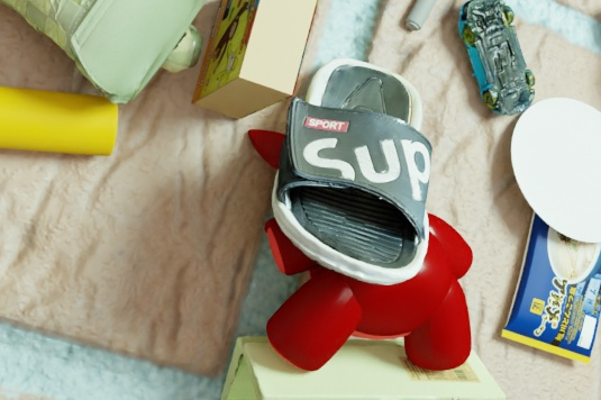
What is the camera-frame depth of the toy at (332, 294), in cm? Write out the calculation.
Edge pixels: (283, 136), (283, 358)
Actual size parallel to the image plane: about 16.5 cm
Size in pixels = 358 - 136 = 222 px
Focal length: about 1030 px
Distance from the camera = focal length * actual size / size in pixels = 1030 * 16.5 / 222 = 76.6 cm
